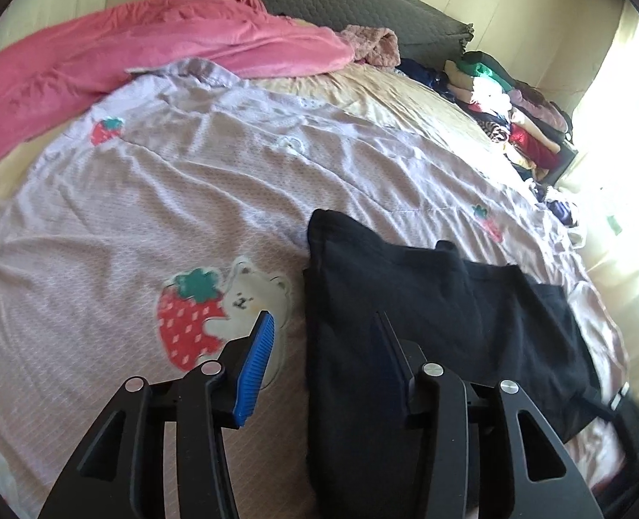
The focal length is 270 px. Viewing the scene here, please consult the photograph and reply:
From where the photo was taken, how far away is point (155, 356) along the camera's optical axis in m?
0.13

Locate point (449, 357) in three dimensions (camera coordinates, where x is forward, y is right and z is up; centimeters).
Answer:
(16.4, 9.2, -7.0)

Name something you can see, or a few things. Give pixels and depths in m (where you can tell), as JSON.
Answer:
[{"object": "lilac quilt", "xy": [149, 203], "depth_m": 0.194}, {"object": "grey headboard", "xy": [342, 6]}, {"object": "black garment", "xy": [429, 324], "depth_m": 0.179}, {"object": "pink blanket", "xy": [149, 53]}]

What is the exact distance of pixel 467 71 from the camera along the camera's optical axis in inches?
46.43

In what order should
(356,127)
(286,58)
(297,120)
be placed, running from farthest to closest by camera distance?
1. (286,58)
2. (356,127)
3. (297,120)

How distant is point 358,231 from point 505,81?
1822mm

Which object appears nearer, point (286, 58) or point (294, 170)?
point (294, 170)

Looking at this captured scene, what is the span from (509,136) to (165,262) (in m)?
1.81

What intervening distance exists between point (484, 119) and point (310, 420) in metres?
1.68

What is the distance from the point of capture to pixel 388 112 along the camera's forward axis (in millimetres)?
600

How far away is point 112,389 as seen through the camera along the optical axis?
10.9 cm

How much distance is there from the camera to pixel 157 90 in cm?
33.3

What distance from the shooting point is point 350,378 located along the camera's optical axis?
14.1 cm

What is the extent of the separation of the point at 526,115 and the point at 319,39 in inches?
56.18

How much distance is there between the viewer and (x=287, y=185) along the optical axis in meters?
0.25

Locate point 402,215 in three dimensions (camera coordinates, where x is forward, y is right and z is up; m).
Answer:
(0.282, 0.092, 0.049)

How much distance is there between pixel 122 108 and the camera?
0.919 ft

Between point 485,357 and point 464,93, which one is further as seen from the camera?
point 464,93
